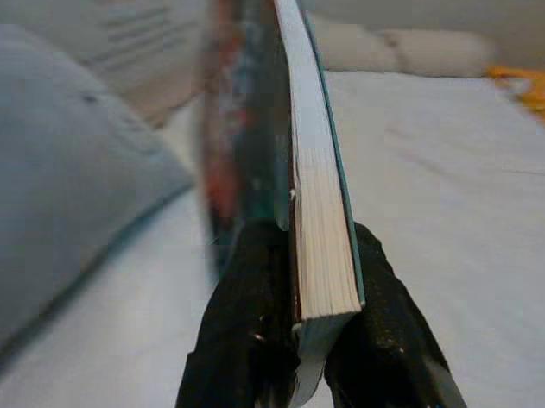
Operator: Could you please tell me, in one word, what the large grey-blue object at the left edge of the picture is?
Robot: Pillow
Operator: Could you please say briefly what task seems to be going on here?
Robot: Gripping and holding a book
Operator: Give the depth of the book at column 313, row 168 relative to the camera. [cm] Just the number.
Robot: 7.2
Operator: depth from camera for the spot at column 429, row 112
[cm] Just the number.
Robot: 79.0
Operator: Has the spot at column 454, row 294 got more than 20 cm of space between it and the camera? (yes/no)
Robot: Yes.
Operator: distance from camera to the spot at column 401, row 92, in cm? Just the number.
Robot: 86.8
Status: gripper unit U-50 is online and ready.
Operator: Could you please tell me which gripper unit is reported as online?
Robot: The gripper unit reported as online is U-50.
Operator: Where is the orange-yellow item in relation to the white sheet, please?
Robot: On the white sheet, at the far right
